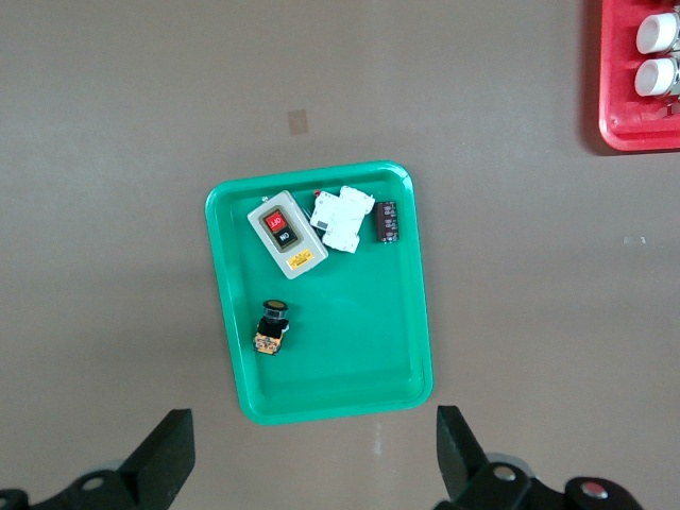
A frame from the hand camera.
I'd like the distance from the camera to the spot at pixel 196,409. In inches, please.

23.3

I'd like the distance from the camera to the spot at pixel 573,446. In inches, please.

23.7

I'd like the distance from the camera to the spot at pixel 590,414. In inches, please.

23.4

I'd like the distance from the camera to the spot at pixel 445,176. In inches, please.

21.2

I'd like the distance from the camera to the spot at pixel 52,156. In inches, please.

21.1

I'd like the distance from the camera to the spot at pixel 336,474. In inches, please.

24.0

